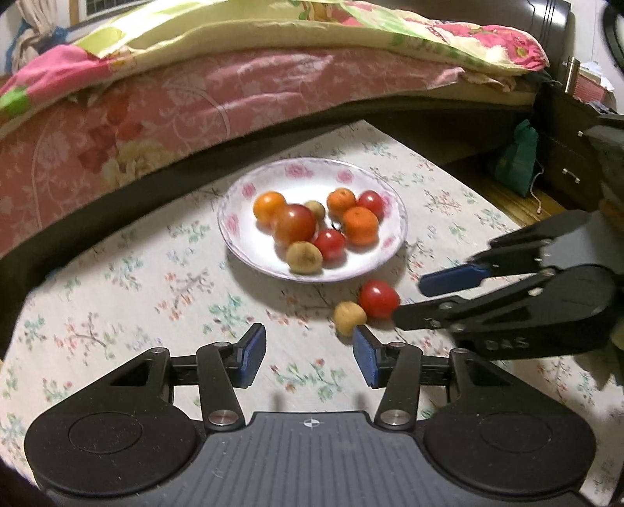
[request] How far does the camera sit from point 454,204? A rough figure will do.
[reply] 34 cm.
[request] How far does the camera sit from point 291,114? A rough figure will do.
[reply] 34 cm.
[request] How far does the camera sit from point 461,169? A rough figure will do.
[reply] 80 cm.
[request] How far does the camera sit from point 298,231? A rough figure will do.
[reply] 25 cm.
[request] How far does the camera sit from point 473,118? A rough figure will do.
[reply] 63 cm.
